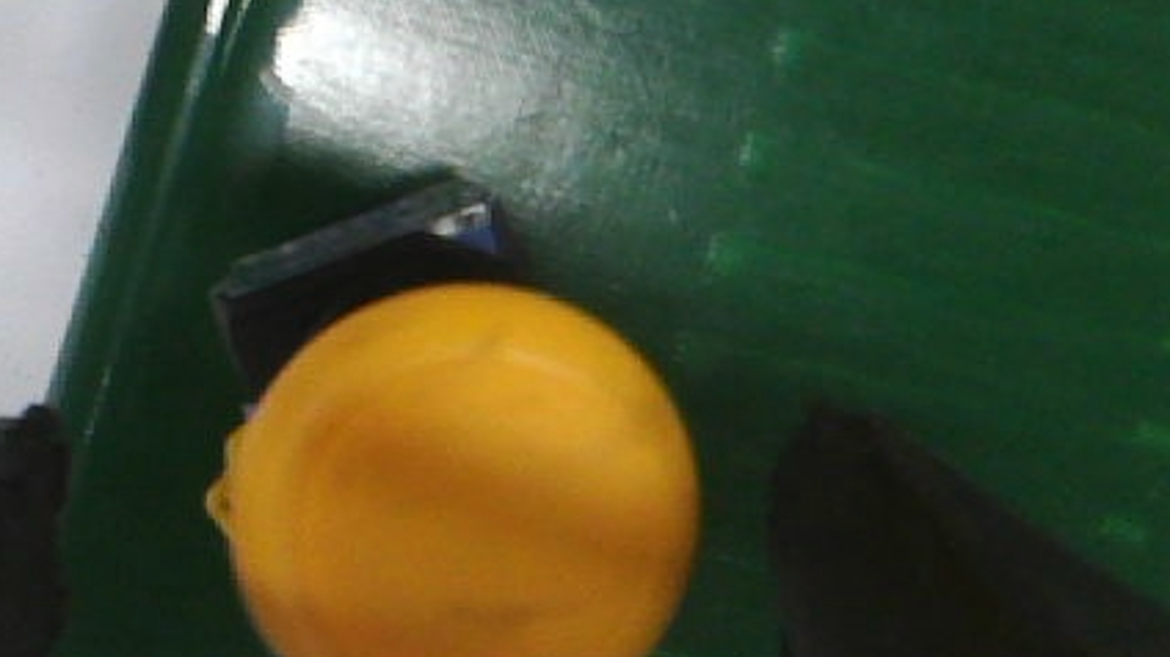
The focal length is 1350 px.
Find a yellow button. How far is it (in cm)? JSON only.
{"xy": [459, 495], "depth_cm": 13.2}
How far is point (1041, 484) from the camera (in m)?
0.20
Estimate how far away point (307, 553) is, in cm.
13.2
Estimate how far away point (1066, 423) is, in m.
0.20
